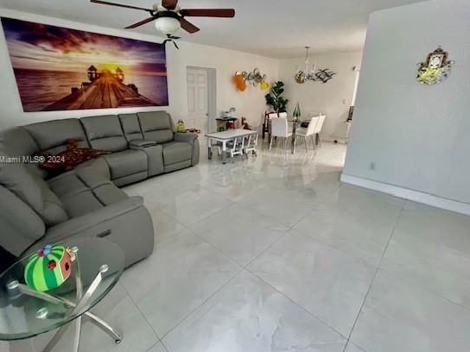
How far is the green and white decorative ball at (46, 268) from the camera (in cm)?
98.2
